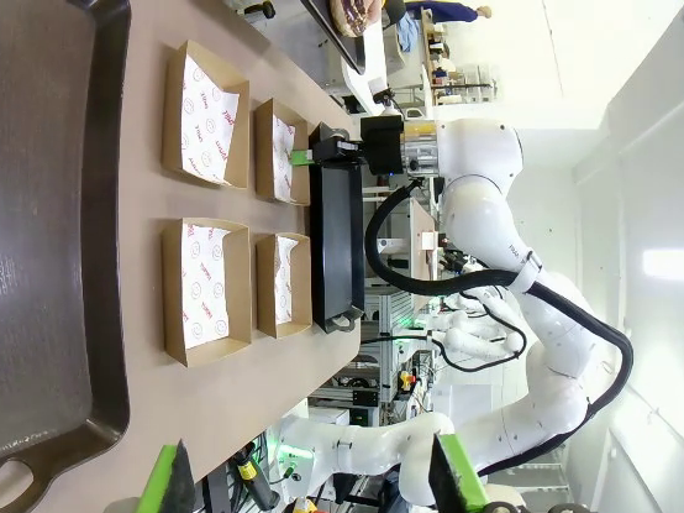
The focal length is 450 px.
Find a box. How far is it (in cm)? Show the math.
Pixel: (236, 241)
Edges: (205, 218), (209, 362)
Apparent span = √((209 - 205)² + (362 - 218)²) = 144 px
True span ≈ 15.5 cm
Depth = focal length · true span / apparent span = 450 · 15.5 / 144 = 48.4 cm
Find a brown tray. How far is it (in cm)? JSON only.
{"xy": [25, 383], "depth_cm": 26.8}
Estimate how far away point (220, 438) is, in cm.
51.5
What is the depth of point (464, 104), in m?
3.925
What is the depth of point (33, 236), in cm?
27.4
